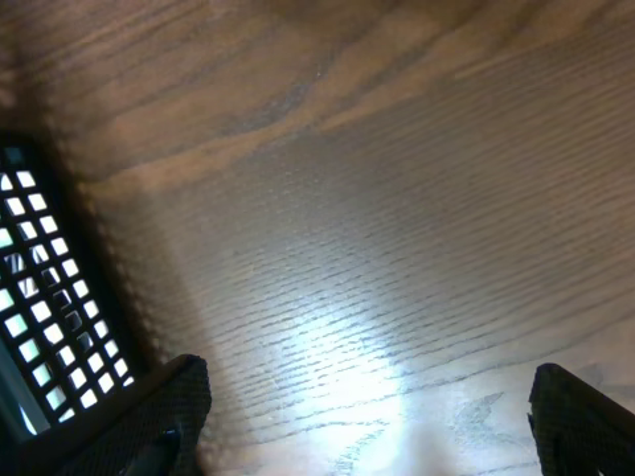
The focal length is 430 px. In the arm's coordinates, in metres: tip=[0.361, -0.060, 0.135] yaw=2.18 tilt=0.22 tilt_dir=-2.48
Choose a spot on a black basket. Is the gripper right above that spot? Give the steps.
Black basket: pixel (42, 349)
Spot straight below the gripper: (371, 242)
Gap right in the image ≈ -0.147 m
Gap up in the image ≈ -0.035 m
Image right, in the arm's axes = (cos(yaw), sin(yaw)) = (cos(2.18), sin(2.18)) = (-0.572, 0.820)
Image up, in the arm's axes = (-sin(yaw), cos(yaw)) = (-0.820, -0.572)
Move = gap right · image right + gap up · image up = -0.147 · (-0.572, 0.820) + (-0.035) · (-0.820, -0.572) = (0.113, -0.101) m
Goal = tip + move = (0.361, -0.060) + (0.113, -0.101) = (0.474, -0.161) m
Length of the move = √(0.113² + (-0.101)²) = 0.152 m
Lined up (within 0.02 m)? 0.152 ≥ 0.02, so no
